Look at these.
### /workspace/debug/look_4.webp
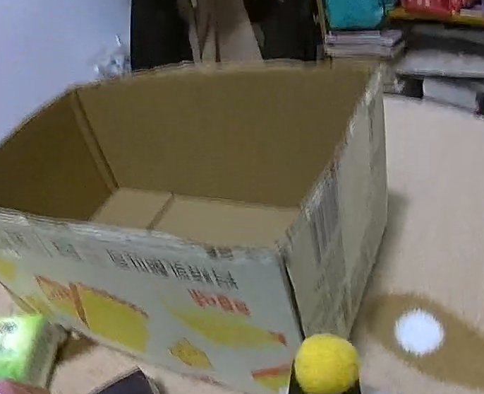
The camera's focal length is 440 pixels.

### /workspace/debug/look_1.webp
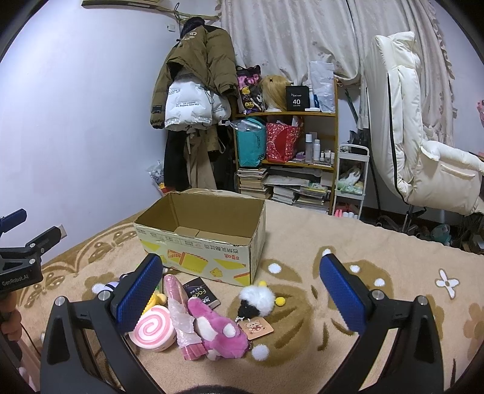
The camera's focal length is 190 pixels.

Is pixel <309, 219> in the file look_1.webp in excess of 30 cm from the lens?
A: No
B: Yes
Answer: B
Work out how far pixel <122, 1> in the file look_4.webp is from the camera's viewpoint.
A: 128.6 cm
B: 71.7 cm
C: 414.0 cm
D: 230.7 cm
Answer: A
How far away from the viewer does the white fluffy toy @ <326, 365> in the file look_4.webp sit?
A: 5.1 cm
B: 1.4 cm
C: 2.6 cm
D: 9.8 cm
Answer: D
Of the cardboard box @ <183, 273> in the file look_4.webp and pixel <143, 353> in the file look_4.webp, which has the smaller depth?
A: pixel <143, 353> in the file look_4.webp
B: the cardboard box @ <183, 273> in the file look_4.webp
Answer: B
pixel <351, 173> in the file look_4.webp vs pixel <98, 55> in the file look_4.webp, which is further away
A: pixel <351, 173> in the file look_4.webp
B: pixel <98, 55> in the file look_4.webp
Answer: B
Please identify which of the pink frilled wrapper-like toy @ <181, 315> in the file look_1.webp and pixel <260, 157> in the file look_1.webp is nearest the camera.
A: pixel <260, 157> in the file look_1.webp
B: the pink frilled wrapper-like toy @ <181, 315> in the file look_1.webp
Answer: B
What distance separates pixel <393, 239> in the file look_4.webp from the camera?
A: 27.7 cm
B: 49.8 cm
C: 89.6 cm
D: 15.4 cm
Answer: A
